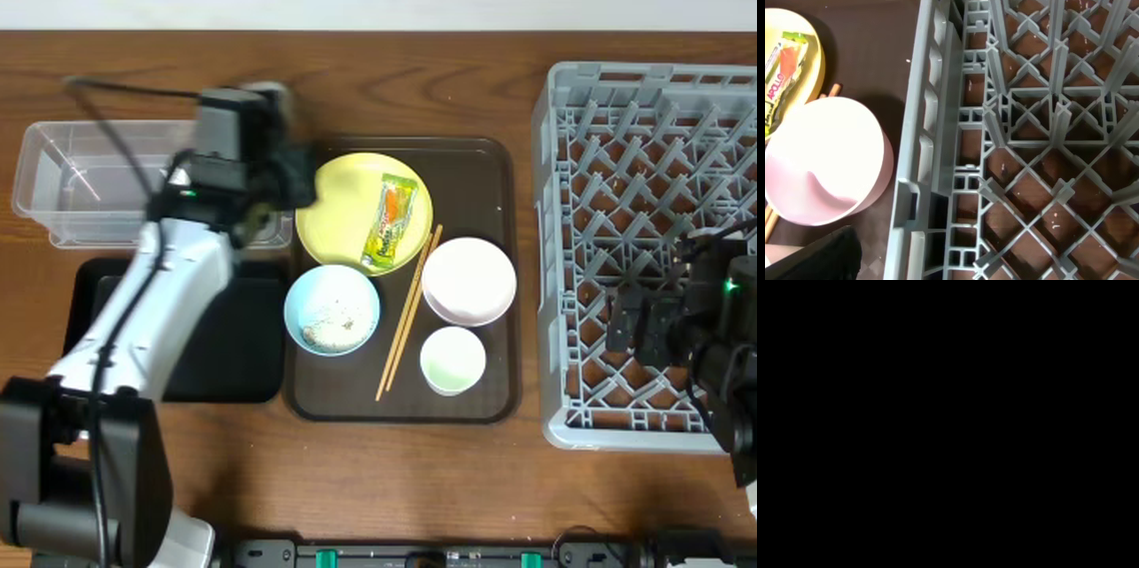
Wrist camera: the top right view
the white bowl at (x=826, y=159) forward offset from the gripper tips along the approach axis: 7.6 in
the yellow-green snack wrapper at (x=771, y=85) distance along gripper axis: 10.0 in
